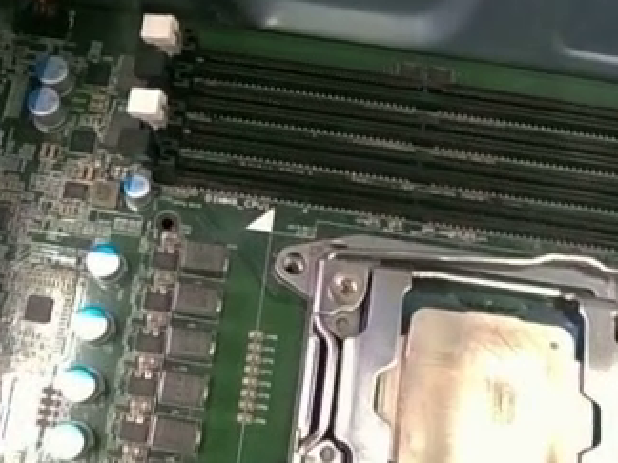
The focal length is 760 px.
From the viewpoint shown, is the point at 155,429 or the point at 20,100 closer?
the point at 155,429

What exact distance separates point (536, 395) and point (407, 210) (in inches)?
2.04

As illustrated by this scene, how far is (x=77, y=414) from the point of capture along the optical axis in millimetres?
169

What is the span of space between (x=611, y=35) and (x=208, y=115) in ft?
0.332

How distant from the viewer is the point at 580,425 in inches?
6.91

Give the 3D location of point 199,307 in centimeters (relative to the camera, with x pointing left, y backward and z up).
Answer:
(2.5, -17.2, -1.7)

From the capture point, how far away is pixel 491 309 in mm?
184

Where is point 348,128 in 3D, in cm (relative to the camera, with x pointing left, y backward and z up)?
(-1.0, -19.3, 2.6)

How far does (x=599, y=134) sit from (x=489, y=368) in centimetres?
7.0

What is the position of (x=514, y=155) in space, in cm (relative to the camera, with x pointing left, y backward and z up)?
(-5.1, -19.7, 1.9)

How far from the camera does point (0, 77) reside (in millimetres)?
190

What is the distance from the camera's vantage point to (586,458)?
0.173 meters

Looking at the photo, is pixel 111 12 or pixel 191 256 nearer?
pixel 191 256

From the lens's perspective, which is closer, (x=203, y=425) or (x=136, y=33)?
(x=203, y=425)

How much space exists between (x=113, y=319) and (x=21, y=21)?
8.5 cm

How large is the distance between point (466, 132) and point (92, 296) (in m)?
0.102

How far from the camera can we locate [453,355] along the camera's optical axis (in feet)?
0.578

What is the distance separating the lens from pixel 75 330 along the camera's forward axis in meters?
0.167

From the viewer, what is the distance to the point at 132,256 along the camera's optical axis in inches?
7.12

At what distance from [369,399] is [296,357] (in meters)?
0.019

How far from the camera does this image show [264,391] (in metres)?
0.176
